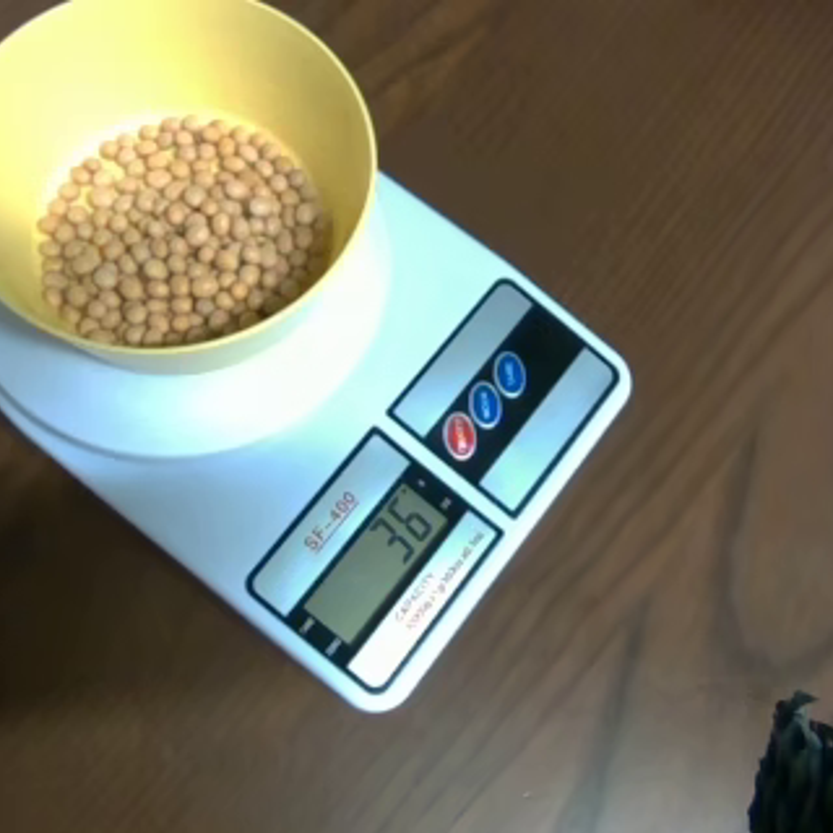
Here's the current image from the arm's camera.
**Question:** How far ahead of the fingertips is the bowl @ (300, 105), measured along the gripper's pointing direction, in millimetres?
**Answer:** 216

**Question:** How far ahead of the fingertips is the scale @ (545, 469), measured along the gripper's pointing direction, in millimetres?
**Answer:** 187

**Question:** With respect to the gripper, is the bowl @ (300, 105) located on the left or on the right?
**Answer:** left

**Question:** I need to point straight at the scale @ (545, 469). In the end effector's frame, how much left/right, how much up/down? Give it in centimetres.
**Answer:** 5.9 right, 5.4 down

